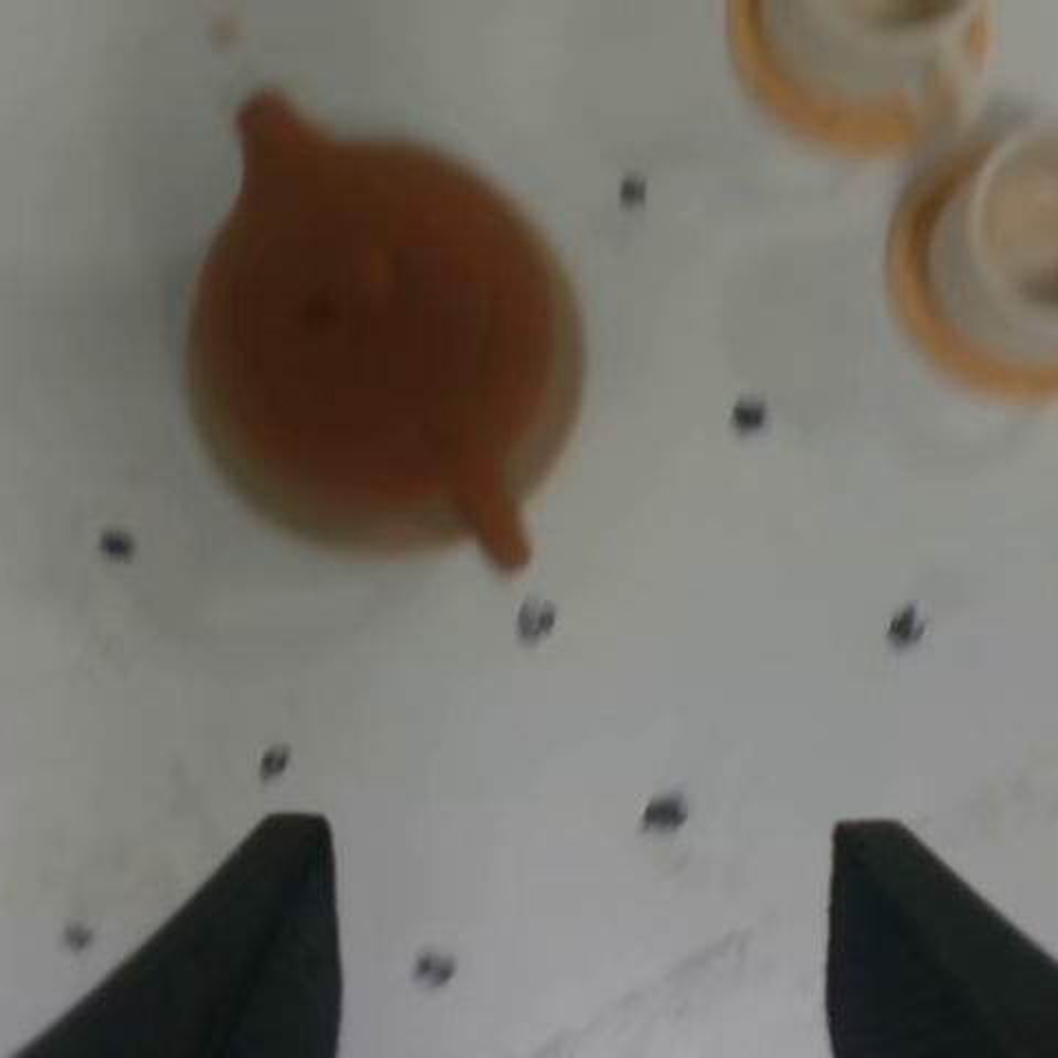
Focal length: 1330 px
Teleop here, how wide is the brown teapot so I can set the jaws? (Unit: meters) 0.084m
